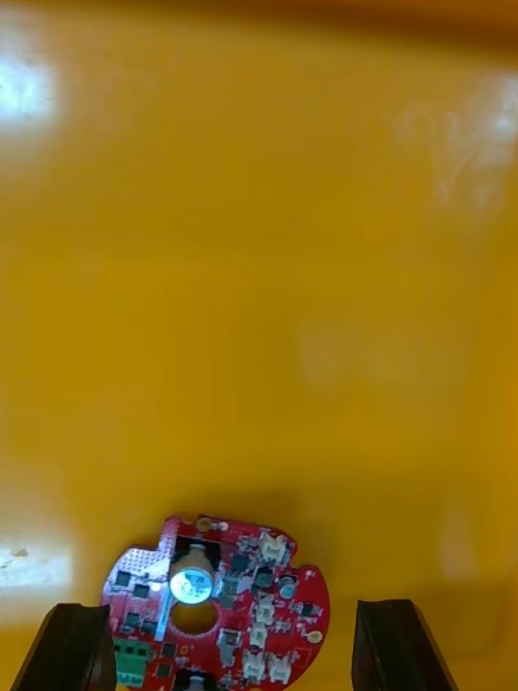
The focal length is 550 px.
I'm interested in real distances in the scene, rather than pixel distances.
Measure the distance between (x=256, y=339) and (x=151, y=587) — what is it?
105 millimetres

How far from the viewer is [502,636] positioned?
10.12 inches

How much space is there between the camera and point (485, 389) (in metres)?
0.222

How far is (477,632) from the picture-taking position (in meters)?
0.257

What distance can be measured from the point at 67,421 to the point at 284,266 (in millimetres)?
92

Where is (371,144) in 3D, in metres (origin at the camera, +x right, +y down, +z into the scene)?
(0.037, -0.067, 0.184)

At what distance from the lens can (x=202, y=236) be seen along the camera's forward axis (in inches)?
7.07

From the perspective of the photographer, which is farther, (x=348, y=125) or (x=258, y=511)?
(x=258, y=511)

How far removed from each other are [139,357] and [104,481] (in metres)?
0.048

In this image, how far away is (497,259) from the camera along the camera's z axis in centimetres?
20.6

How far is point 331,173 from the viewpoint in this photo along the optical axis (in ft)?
0.602

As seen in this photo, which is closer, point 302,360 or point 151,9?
point 151,9

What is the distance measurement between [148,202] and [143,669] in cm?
17.5

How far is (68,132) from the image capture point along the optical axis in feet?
0.533

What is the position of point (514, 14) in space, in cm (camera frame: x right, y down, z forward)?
(8.1, -10.5, 17.7)

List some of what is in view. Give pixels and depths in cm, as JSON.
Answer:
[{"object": "circuit board", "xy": [218, 619], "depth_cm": 20.9}]

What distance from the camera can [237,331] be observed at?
0.627 feet

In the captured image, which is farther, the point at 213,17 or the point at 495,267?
the point at 495,267
